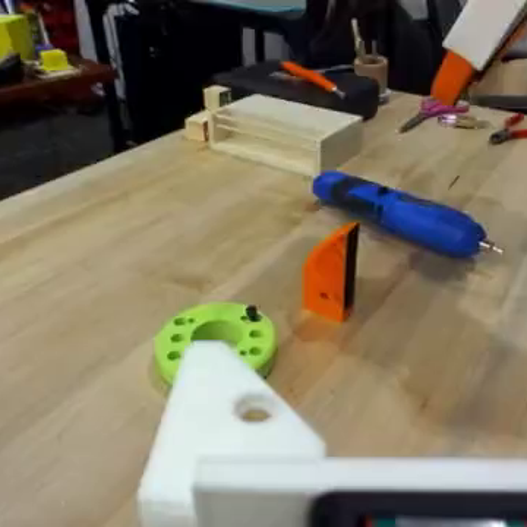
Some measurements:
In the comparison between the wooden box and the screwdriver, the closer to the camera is the screwdriver.
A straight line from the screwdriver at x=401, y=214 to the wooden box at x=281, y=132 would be 24.1 centimeters long.
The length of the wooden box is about 21.2 centimeters.
